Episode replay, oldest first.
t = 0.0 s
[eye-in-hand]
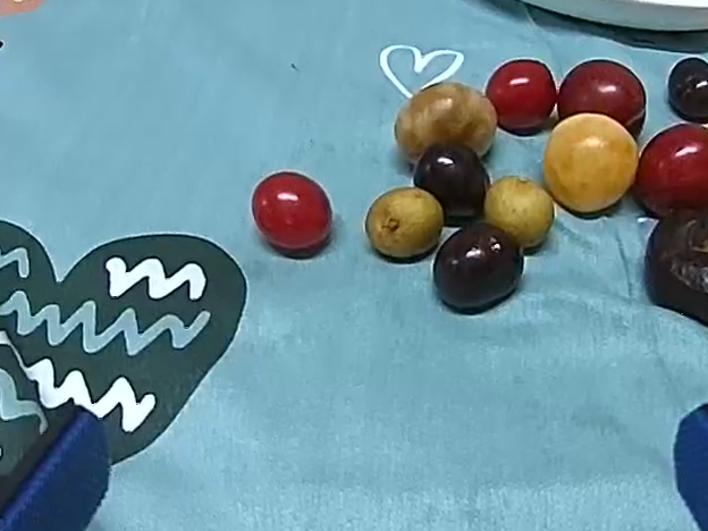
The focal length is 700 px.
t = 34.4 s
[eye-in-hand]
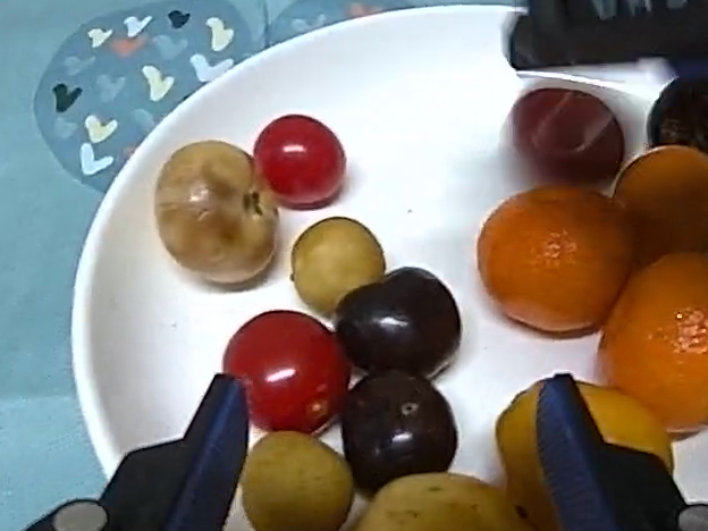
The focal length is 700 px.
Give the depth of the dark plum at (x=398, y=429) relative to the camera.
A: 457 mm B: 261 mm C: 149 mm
C

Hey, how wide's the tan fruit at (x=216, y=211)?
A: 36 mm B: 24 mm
A

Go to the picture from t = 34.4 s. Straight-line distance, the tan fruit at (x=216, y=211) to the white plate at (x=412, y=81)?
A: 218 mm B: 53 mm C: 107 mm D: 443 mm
C

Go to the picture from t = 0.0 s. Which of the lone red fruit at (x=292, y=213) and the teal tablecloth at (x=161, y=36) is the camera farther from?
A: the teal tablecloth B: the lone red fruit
A

